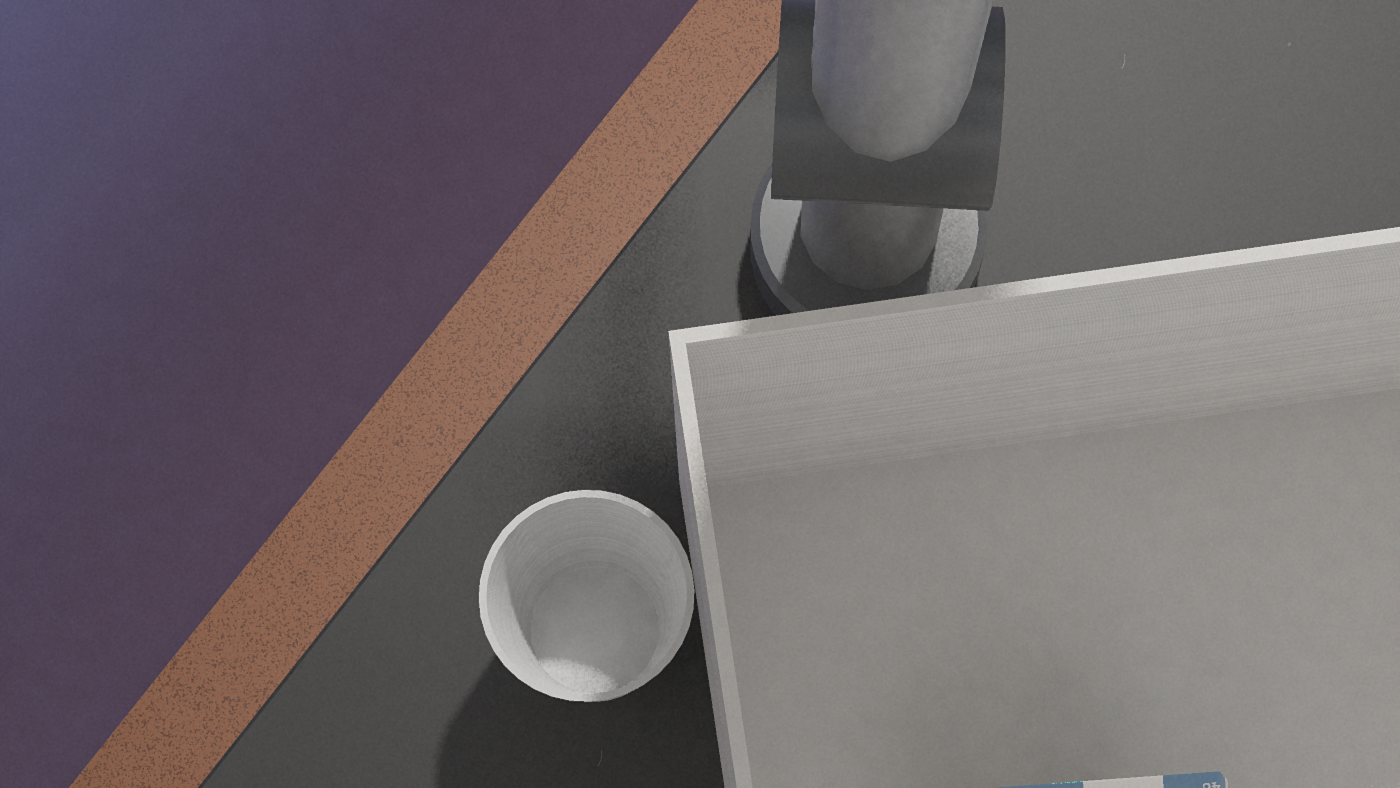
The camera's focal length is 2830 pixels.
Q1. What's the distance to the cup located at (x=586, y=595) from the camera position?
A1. 4.0 ft

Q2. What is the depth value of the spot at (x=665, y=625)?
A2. 3.9 ft

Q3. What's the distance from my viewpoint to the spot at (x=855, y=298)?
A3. 4.0 ft

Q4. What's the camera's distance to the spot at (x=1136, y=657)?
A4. 3.9 ft

